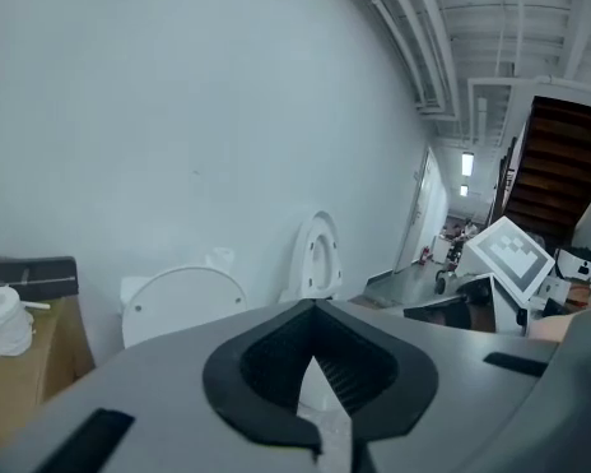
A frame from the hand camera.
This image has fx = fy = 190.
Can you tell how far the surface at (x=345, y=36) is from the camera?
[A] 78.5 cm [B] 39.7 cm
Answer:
A
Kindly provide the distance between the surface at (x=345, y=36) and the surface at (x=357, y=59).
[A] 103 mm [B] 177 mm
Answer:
B
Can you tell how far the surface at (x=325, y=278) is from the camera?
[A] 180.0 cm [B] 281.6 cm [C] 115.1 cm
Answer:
C
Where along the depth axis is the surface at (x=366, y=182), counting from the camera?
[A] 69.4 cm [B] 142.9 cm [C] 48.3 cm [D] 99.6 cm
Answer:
B
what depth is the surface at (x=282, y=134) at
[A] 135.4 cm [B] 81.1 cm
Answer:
B
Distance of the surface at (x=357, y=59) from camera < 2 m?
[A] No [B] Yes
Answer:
B
